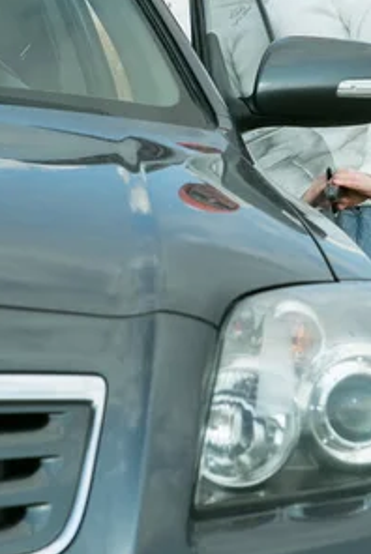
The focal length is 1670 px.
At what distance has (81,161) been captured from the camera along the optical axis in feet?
7.71

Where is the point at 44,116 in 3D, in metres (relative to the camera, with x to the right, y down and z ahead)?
(-0.22, -0.25, 2.64)

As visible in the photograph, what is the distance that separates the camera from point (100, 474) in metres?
1.78

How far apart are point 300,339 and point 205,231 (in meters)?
0.20

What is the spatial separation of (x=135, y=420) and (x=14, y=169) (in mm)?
544

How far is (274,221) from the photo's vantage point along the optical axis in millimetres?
2229

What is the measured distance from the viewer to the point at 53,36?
10.4 ft

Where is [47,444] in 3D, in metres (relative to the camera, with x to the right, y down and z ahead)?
(-0.15, 0.18, 1.78)

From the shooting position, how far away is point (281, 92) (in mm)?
3001

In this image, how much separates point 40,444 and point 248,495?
0.84 ft

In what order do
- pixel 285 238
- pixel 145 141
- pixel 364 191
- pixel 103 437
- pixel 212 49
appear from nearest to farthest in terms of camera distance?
pixel 103 437 → pixel 285 238 → pixel 145 141 → pixel 212 49 → pixel 364 191

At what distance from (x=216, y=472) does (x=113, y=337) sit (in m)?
0.19

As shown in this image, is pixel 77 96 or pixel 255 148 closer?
pixel 77 96

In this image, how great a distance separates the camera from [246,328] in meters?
1.96

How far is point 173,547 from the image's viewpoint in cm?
178

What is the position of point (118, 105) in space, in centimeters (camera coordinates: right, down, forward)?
(-11, -29, 283)

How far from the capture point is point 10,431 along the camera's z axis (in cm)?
178

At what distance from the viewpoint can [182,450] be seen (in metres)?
1.84

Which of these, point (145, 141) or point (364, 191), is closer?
point (145, 141)

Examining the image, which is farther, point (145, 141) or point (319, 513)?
point (145, 141)

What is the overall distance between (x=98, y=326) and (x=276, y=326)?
0.25 m

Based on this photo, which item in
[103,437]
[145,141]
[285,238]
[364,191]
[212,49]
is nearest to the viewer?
[103,437]

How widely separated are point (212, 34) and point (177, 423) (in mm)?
1707
